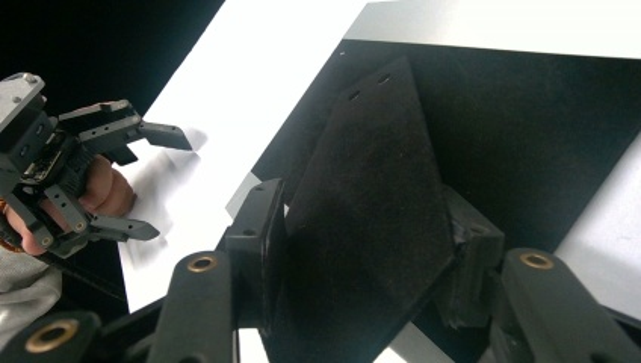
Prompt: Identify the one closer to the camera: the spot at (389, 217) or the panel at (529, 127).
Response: spot at (389, 217)

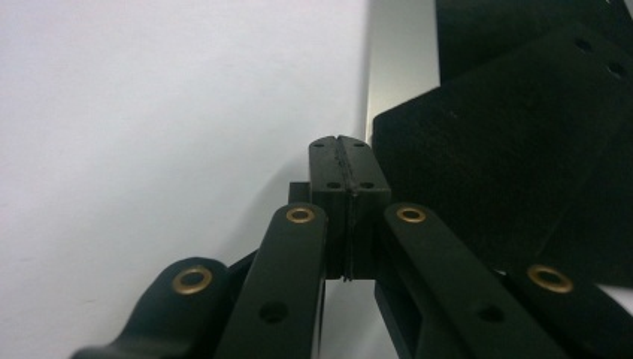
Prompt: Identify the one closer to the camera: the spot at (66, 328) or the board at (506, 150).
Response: spot at (66, 328)

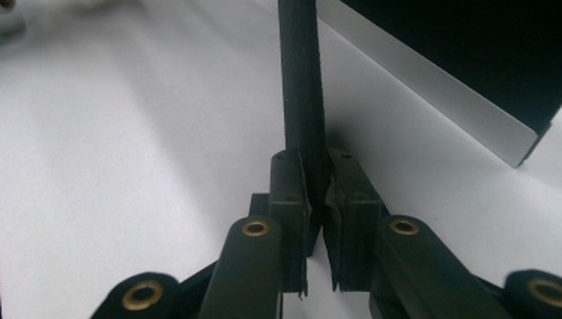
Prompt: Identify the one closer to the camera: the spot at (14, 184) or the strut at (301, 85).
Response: strut at (301, 85)

